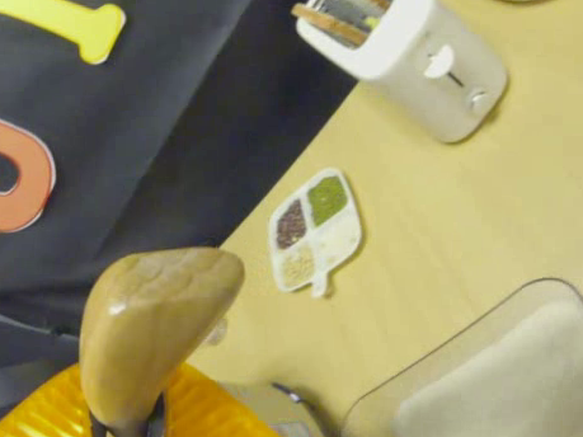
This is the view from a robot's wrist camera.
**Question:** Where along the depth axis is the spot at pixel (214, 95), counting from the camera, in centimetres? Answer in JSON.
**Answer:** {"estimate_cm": 67.2}

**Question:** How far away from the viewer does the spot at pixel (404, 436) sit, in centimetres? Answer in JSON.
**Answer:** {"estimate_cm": 35.6}

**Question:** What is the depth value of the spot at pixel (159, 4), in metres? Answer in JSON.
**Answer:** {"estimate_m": 0.555}

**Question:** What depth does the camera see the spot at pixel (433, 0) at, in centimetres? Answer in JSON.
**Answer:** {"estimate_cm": 31.7}

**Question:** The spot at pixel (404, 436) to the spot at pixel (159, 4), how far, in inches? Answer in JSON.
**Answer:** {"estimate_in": 29.2}

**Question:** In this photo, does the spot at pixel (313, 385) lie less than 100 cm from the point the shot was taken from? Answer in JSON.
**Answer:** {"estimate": true}

